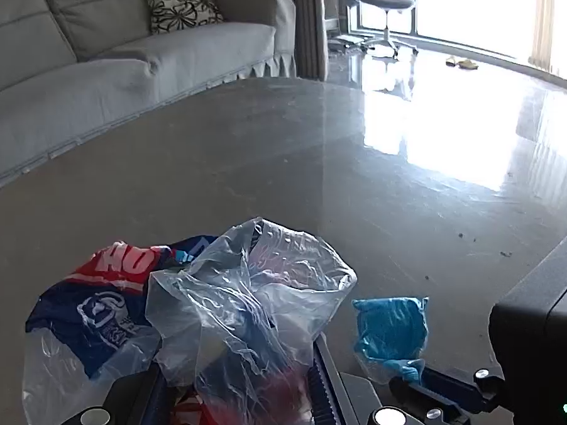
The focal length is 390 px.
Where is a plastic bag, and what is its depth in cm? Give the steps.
Location: (238, 320)
Edges: (146, 306), (313, 358)
Size in the image = √((313 - 146)² + (358 - 306)²) = 175 px
True size ≈ 4.8 cm
Depth = focal length × true size / size in the image = 390 × 4.8 / 175 = 10.7 cm
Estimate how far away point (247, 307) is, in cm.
10.5
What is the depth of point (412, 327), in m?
0.216
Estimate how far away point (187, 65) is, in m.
1.349
